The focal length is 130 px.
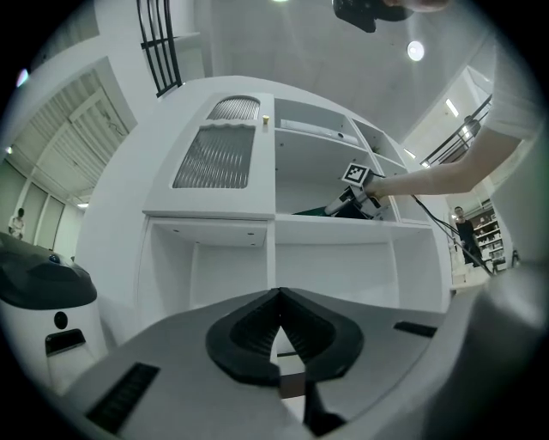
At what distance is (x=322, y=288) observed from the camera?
0.44 m

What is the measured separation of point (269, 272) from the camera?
0.724 ft

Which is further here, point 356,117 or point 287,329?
point 356,117

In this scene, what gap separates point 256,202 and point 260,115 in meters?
0.35

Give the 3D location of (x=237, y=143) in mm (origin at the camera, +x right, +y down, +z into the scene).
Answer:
(-105, -209, 310)

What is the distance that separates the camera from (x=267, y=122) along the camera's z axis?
13.64 inches

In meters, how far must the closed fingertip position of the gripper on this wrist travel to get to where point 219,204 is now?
0.19

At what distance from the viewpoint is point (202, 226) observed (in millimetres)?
240

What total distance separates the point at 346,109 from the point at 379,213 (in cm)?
176.6

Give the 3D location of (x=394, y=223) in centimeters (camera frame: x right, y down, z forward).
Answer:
(35.2, 0.4, 30.9)

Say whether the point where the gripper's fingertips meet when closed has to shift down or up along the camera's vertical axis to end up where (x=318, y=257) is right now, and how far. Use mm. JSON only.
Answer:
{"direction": "down", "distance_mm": 84}

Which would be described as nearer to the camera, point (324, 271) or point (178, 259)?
point (178, 259)

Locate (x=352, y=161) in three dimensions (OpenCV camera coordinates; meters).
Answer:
(0.321, -0.254, 0.468)

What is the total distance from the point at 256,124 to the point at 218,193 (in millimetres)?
272

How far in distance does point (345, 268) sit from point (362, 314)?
508mm

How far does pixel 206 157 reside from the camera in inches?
11.11

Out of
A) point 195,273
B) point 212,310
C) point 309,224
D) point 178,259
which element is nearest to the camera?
point 212,310

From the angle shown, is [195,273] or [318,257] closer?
[195,273]

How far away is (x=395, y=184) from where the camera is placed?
25.9 cm

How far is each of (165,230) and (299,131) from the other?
0.50 meters

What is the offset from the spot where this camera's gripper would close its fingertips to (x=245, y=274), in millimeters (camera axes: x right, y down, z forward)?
(-112, 126, 305)

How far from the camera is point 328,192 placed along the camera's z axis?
60.0 centimetres

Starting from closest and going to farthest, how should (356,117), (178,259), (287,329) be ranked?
(287,329), (178,259), (356,117)

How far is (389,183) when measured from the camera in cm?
27.0

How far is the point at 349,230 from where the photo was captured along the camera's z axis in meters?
0.34

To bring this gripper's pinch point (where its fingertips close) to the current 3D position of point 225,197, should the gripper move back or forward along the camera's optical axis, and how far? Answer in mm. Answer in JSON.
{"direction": "forward", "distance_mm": 133}

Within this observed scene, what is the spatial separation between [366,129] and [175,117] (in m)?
1.27
